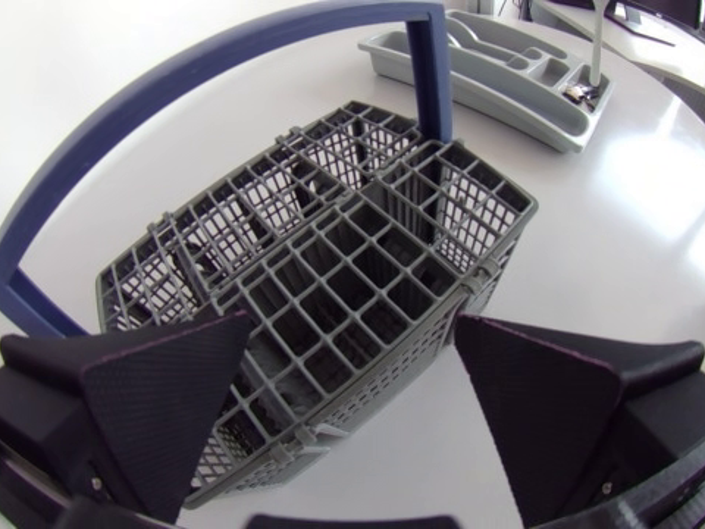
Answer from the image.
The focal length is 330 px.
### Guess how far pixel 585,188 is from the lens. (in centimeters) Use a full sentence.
The camera sees pixel 585,188 at a depth of 30 cm.

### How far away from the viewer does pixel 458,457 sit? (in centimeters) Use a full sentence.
Pixel 458,457 has a depth from the camera of 19 cm.

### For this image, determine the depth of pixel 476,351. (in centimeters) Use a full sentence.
Pixel 476,351 has a depth from the camera of 9 cm.

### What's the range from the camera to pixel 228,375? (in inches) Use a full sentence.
From the viewpoint of this photo, pixel 228,375 is 4 in away.

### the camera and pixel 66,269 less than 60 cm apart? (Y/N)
Y

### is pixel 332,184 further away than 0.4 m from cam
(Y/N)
N

